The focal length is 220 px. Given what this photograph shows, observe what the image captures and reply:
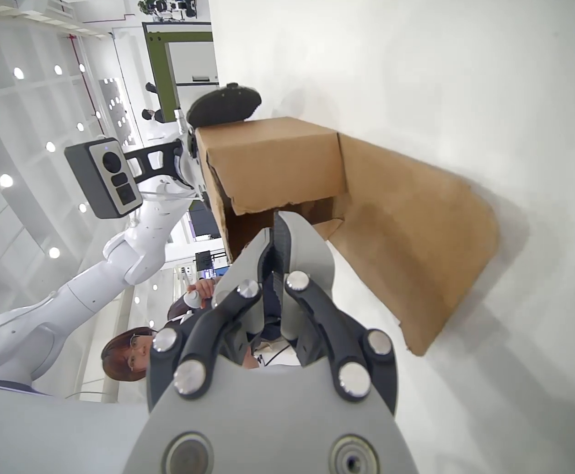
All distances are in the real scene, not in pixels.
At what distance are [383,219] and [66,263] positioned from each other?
6.038 metres

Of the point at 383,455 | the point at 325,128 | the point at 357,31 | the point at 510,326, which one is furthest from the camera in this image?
the point at 325,128

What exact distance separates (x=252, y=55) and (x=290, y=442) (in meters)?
0.321

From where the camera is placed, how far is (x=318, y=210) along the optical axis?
0.562 ft

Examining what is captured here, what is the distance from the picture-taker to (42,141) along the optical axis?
3666 millimetres

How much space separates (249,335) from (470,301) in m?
0.086

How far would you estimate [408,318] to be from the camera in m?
0.111

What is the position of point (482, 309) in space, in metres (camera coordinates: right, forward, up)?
(0.068, 0.075, -0.026)

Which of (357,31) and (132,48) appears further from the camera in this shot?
(132,48)

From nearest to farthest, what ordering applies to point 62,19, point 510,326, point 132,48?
point 510,326 < point 62,19 < point 132,48

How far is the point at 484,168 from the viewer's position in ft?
0.209

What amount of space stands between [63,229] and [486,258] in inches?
242.34

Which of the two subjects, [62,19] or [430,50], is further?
[62,19]

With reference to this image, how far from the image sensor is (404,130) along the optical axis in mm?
87

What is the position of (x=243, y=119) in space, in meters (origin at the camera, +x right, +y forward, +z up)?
(-0.038, 0.175, 0.098)

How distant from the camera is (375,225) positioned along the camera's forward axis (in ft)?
0.389

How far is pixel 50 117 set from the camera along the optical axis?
3.826m

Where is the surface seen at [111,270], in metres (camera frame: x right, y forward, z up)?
(-0.384, 0.453, -0.073)

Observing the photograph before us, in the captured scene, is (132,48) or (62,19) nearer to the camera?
(62,19)

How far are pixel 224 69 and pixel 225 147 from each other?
396 millimetres

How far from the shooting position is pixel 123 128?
18.341 ft

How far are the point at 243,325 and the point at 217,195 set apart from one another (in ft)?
0.249

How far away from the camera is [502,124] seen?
56 mm
